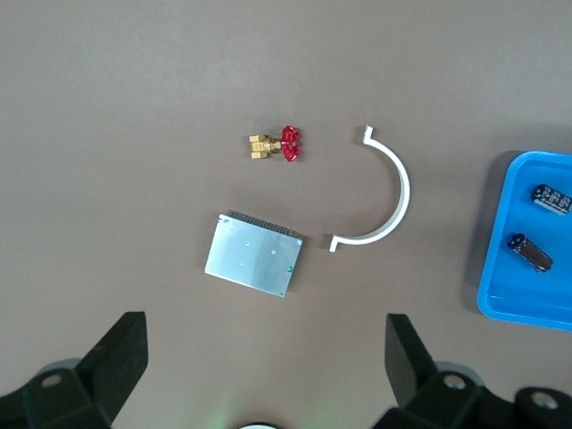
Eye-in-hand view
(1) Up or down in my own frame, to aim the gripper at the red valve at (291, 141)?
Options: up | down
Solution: up
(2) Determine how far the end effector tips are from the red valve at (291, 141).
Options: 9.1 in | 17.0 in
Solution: 17.0 in
